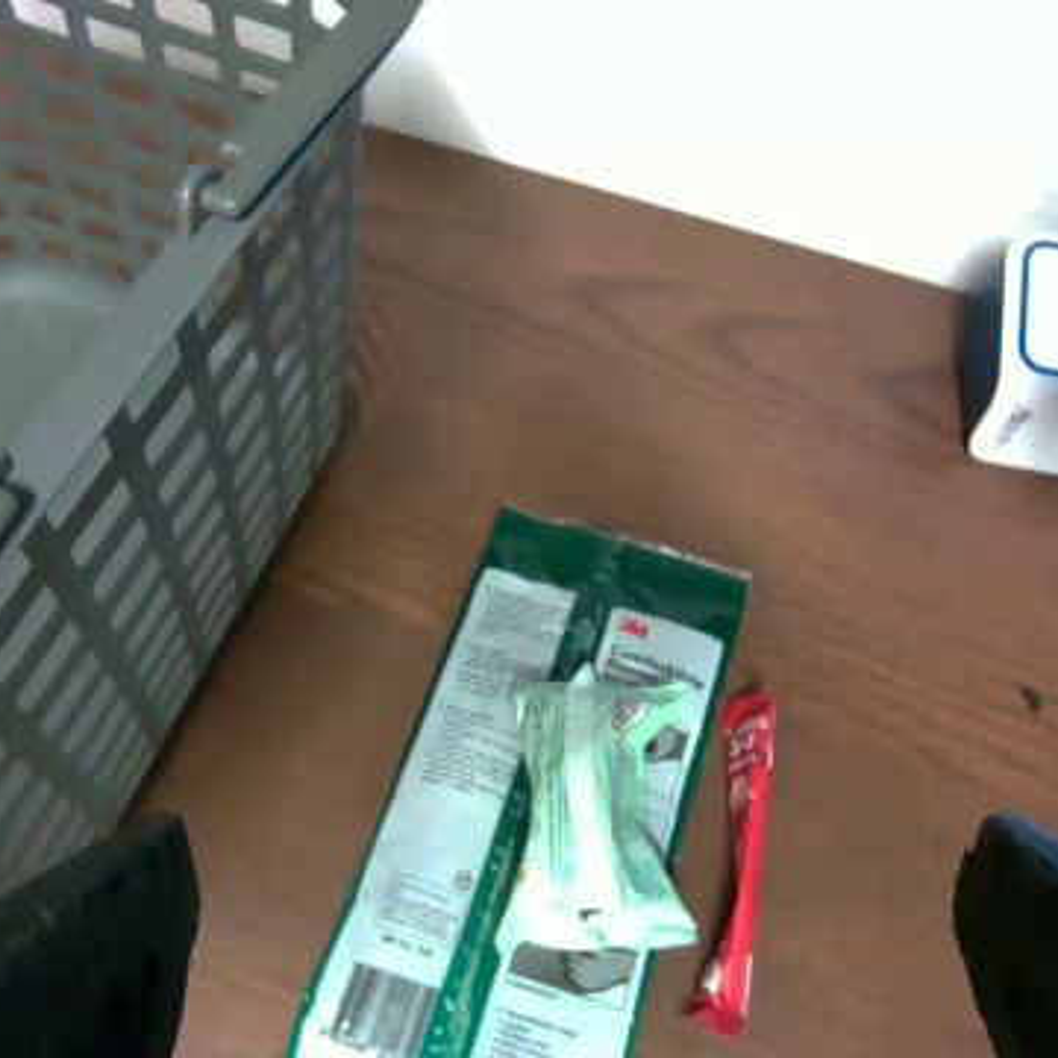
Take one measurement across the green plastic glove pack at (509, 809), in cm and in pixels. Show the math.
True size ≈ 12.6 cm
Edges: (403, 767), (663, 871)
Size in the image = sqrt((663 - 403)^2 + (871 - 767)^2) = 280 px
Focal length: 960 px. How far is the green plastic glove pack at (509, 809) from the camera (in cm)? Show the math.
Depth = focal length * true size / size in the image = 960 * 12.6 / 280 = 43.2 cm
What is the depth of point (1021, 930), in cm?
8.3
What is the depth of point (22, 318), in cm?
53.2
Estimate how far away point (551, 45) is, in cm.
59.1
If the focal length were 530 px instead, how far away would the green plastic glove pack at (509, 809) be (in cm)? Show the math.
Depth = focal length * true size / size in the image = 530 * 12.6 / 280 = 23.9 cm
